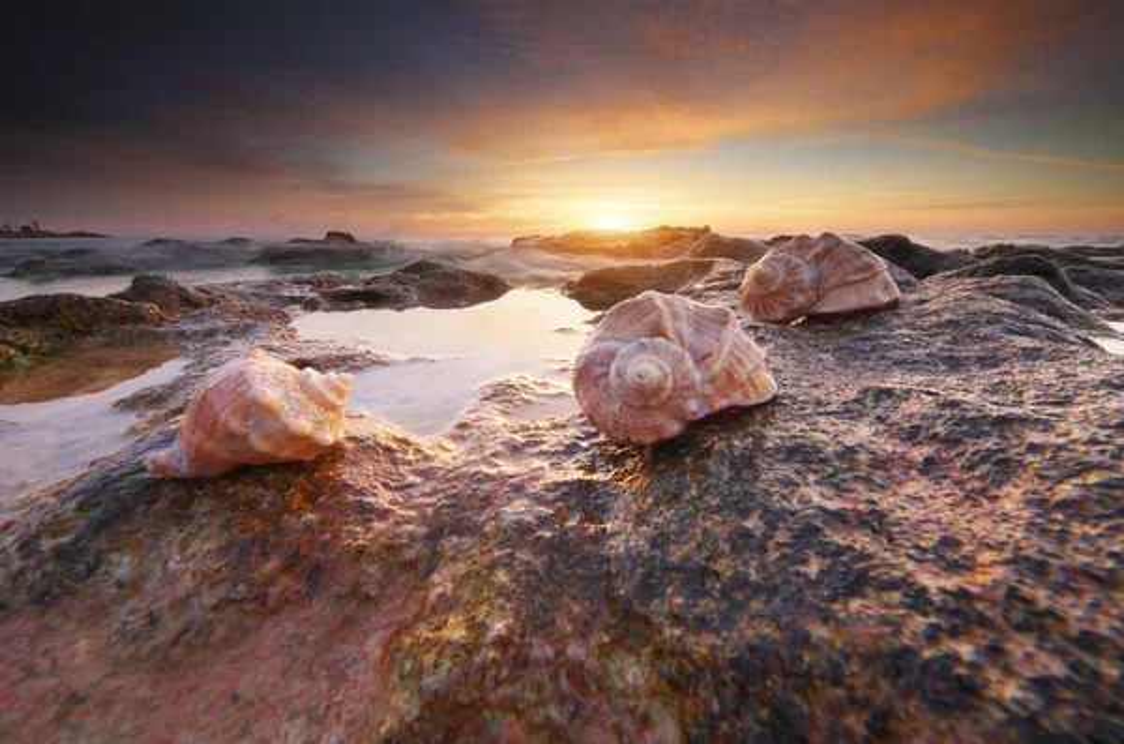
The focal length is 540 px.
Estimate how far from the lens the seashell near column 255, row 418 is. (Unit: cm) 21.6
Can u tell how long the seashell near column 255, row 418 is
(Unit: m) 0.090
